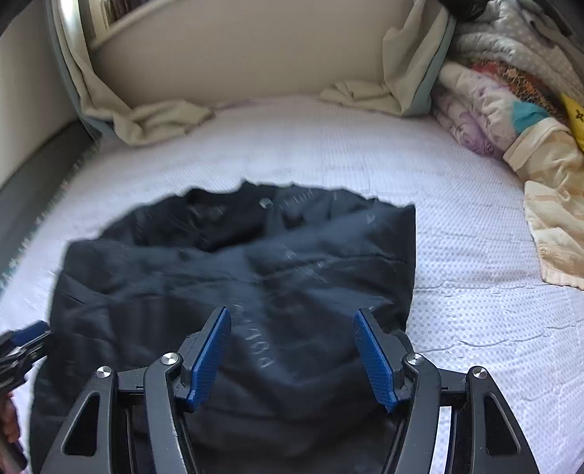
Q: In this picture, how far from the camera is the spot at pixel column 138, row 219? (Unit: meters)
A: 0.333 meters
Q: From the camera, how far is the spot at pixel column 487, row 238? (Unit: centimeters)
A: 25.0 centimeters
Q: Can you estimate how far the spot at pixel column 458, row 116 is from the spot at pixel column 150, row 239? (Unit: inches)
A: 26.8 inches
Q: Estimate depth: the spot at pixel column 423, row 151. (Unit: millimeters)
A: 409 millimeters
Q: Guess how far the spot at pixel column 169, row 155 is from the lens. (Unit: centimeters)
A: 54.9 centimeters
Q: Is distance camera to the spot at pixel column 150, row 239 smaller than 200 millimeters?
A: no
